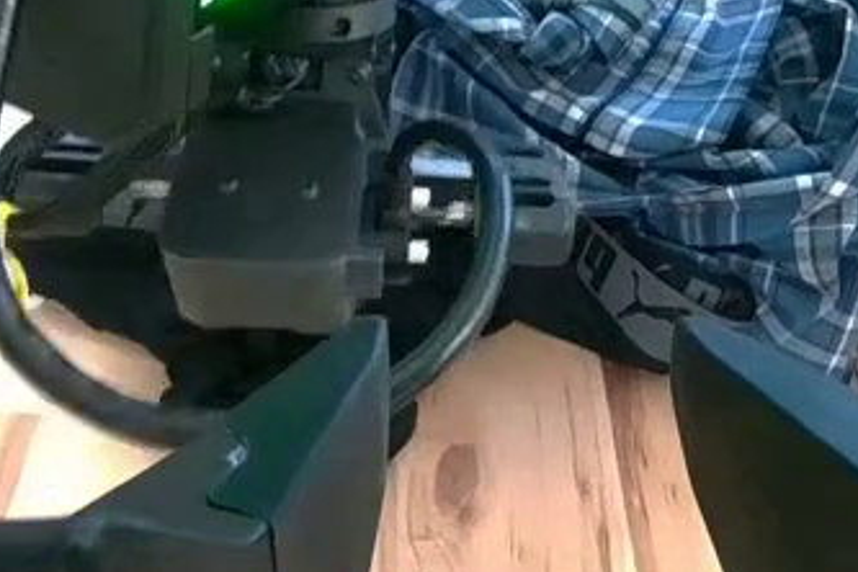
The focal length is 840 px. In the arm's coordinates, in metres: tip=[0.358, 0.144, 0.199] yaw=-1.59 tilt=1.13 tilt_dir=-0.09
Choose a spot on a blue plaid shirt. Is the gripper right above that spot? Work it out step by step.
Blue plaid shirt: pixel (660, 1)
Spot straight below the gripper: below the image
Gap right in the image ≈ 0.089 m
Gap up in the image ≈ 0.255 m
Image right, in the arm's axes = (cos(yaw), sin(yaw)) = (cos(-1.59), sin(-1.59)) = (-0.019, -1.000)
Image up, in the arm's axes = (-sin(yaw), cos(yaw)) = (1.000, -0.019)
Move = gap right × image right + gap up × image up = 0.089 × (-0.019, -1.000) + 0.255 × (1.000, -0.019) = (0.253, -0.094) m
Goal = tip + move = (0.358, 0.144) + (0.253, -0.094) = (0.611, 0.050) m
Distance to move = √(0.253² + (-0.094)²) = 0.270 m
Lined up (within 0.02 m)? 0.270 ≥ 0.02, so no
